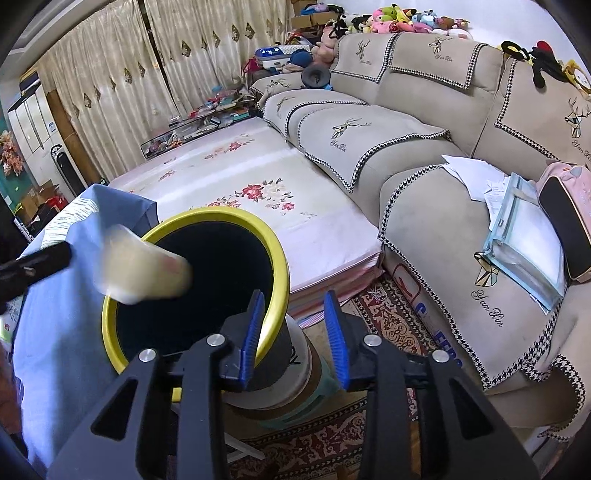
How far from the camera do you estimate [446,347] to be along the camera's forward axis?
22.83 inches

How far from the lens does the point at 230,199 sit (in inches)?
45.19

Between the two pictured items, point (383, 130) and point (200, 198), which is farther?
point (200, 198)

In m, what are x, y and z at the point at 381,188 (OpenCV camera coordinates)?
(0.286, -0.172, 0.710)

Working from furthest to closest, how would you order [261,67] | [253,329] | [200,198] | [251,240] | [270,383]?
1. [261,67]
2. [200,198]
3. [270,383]
4. [251,240]
5. [253,329]

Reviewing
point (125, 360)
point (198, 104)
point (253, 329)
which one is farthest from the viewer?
point (198, 104)

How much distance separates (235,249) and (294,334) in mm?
213

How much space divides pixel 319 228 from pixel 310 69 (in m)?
1.545

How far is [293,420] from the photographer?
21.59 inches

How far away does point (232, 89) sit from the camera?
7.105ft

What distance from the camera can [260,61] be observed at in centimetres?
168.3

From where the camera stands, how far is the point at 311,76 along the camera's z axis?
1563mm

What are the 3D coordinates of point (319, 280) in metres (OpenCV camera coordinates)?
(0.080, 0.135, 0.758)

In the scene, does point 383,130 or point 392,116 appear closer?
point 383,130

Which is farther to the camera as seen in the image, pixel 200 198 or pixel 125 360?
pixel 200 198

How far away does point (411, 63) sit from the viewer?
876 millimetres

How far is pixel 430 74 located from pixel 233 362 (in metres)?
1.375

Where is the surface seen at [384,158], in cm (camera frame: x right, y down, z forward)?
(30.5, -28.2, 71.2)

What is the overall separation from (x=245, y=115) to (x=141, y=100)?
1.315 meters

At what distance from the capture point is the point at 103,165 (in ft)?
6.395

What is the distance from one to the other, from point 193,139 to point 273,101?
1017 millimetres

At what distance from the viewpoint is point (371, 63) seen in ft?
3.792

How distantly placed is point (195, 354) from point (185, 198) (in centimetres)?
137.4
